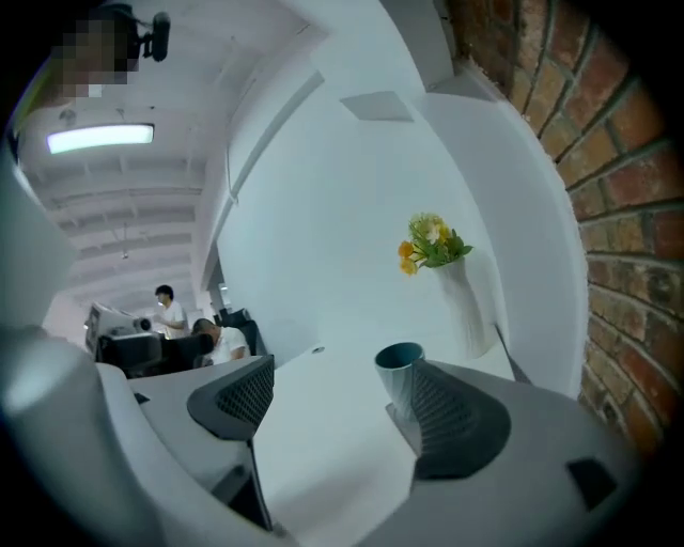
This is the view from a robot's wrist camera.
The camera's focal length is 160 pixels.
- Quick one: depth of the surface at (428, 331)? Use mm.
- 424 millimeters
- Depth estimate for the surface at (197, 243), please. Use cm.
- 264.7 centimeters
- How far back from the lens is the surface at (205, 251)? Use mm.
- 2237 millimeters
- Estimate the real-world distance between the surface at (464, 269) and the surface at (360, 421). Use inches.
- 14.9 inches
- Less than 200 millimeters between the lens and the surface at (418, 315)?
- No
